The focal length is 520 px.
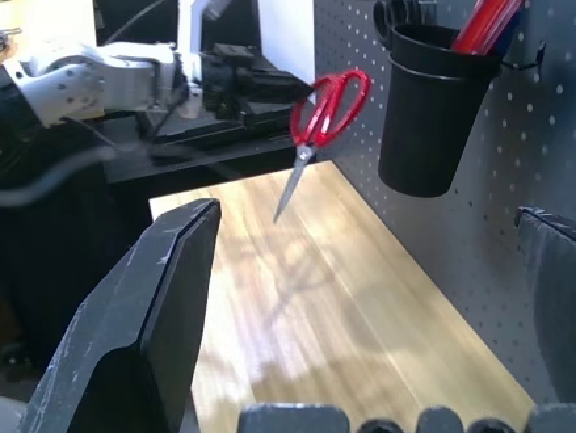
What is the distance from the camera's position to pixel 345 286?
23.78 inches

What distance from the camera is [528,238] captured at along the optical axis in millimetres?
115

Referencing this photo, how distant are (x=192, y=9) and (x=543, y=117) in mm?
339

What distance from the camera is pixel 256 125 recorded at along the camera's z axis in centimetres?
112.3

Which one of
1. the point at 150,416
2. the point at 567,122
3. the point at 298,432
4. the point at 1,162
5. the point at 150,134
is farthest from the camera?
the point at 150,134

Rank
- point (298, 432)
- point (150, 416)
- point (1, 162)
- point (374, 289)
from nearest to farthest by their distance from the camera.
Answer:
1. point (298, 432)
2. point (150, 416)
3. point (1, 162)
4. point (374, 289)

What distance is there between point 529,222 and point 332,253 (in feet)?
1.770

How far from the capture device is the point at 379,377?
19.76 inches

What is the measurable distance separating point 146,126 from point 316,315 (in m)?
0.724

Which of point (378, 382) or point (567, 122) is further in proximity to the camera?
point (378, 382)

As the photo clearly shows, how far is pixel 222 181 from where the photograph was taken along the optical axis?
1073 mm

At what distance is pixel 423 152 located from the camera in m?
0.372

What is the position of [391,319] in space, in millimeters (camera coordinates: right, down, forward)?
(112, 112, 561)

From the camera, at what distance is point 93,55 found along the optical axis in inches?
18.11

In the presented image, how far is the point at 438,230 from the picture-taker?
1.850ft

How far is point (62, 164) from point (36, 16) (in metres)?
0.542

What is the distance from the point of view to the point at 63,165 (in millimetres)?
846

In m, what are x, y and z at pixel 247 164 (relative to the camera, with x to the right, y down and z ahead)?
(-0.083, -0.107, 1.074)

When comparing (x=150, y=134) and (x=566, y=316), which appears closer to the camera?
(x=566, y=316)

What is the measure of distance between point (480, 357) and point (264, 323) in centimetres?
22.6

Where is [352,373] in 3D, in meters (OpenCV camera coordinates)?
(0.063, 0.152, 0.508)

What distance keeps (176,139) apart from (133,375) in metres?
1.028

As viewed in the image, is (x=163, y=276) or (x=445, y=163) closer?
(x=163, y=276)
